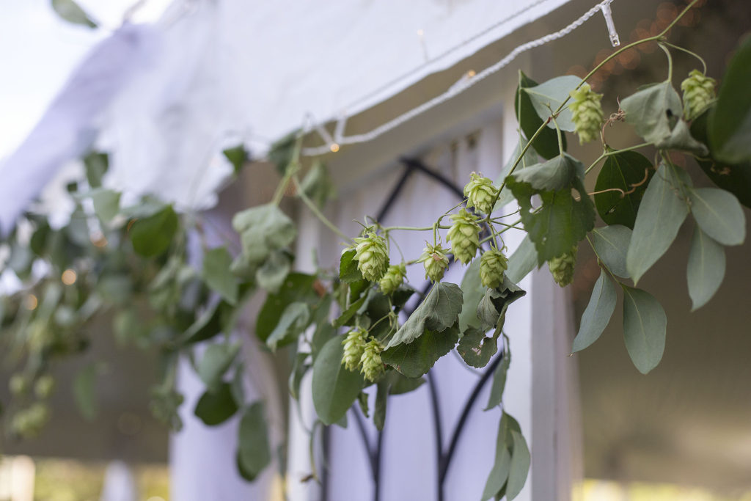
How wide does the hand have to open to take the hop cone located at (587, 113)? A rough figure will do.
18 mm

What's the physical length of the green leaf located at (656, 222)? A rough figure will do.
75 mm

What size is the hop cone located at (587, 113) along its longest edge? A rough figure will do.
36 mm

